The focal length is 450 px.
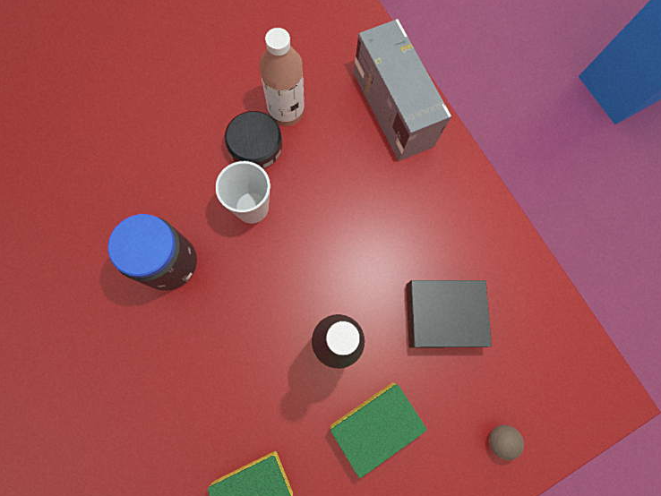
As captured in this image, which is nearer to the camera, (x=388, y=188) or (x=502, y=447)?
(x=502, y=447)

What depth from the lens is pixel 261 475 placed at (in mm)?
574

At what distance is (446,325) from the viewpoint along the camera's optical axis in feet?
2.023

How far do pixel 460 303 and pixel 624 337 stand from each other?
1.233m

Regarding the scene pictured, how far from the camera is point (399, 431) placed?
58.7cm

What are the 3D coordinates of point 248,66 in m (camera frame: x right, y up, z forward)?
(-0.135, 0.298, 0.742)

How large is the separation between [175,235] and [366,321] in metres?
0.287

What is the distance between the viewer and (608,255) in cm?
159.1

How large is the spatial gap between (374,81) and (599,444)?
23.66 inches

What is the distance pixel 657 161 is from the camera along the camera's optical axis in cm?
168.0

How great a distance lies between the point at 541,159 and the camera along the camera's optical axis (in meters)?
1.667

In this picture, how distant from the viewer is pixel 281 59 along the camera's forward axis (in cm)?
57.9

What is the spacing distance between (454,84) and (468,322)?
4.449ft

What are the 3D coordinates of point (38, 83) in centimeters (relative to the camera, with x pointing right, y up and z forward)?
(-46.9, 26.3, 72.3)

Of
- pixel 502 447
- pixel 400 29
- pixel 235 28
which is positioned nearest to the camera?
pixel 502 447

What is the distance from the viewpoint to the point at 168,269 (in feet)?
1.861

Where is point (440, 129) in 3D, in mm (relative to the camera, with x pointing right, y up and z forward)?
(159, 172, 655)

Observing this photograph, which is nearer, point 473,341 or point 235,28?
point 473,341

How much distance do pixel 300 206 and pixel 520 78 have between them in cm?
143.7

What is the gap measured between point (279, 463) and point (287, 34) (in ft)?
1.804

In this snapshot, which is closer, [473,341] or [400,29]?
[473,341]

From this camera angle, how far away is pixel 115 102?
2.361 feet

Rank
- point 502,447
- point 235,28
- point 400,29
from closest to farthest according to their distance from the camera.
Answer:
point 502,447, point 400,29, point 235,28
